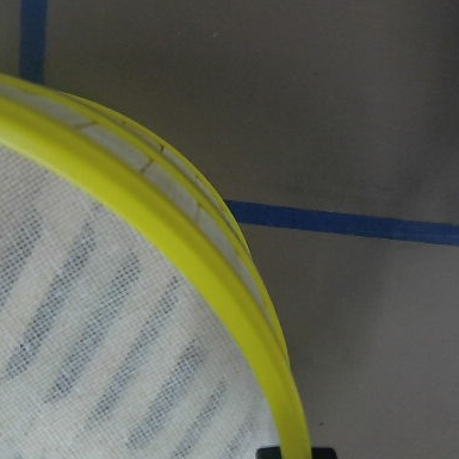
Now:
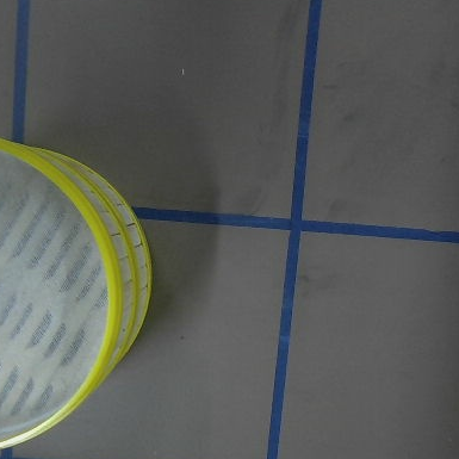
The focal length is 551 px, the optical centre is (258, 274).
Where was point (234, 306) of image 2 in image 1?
[411, 375]
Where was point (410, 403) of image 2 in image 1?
out of view
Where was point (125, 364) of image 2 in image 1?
out of view
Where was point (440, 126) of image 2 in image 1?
out of view
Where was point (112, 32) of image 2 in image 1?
out of view
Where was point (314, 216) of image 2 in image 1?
out of view
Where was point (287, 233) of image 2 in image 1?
out of view
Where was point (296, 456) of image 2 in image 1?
out of view
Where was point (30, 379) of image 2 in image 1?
out of view
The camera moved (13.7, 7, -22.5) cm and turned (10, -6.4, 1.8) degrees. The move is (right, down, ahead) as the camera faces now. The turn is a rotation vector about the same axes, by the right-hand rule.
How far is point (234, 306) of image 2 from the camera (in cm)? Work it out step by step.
In image 1: (411, 375)
Lens distortion: small
With the camera's turn undone = (411, 375) rotated by (-10, 6.4, -1.8) degrees = (494, 479)
Disparity in x = 494 - 234 = 260 px
Pixels from centre = 494 - 258 = 236 px
Depth = (focal length * move right - pixels from centre * move ahead) / disparity = (551 * 13.7 - 236 * (-22.5)) / 260 = (7548.7 - (-5310)) / 260 = 12858.7 / 260 = 49.5 cm
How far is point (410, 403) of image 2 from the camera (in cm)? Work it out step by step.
In image 1: out of view, so can't triangulate
Depth ~ 50.9 cm
